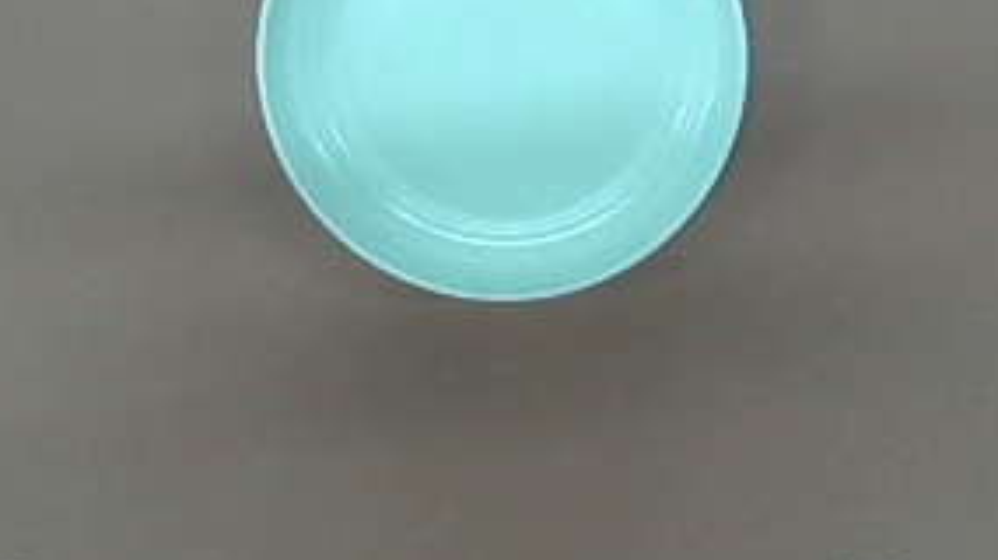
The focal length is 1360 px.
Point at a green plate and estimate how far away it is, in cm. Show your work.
Position in the image: (499, 57)
Opposite edges: (257, 59), (744, 59)
Apparent span = 744 - 257 = 487 px
Real span ~ 19.5 cm
Distance = focal length * real span / apparent span = 1360 * 19.5 / 487 = 54.5 cm
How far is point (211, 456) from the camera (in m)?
0.60
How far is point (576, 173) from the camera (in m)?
0.57
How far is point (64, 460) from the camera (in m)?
0.60
